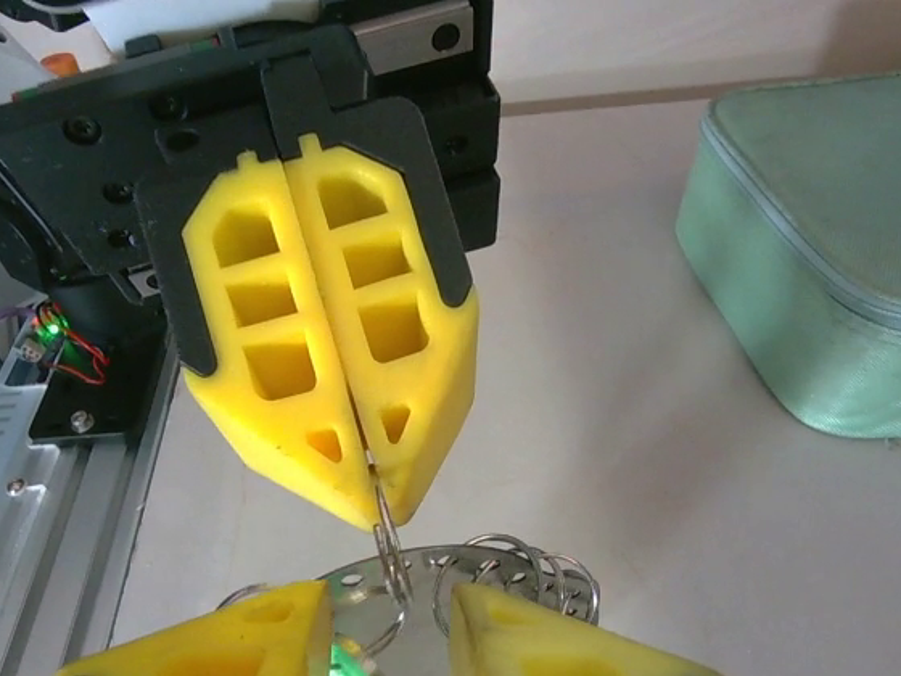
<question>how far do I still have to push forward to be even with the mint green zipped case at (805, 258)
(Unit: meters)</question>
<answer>0.240</answer>
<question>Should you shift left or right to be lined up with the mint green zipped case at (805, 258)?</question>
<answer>right</answer>
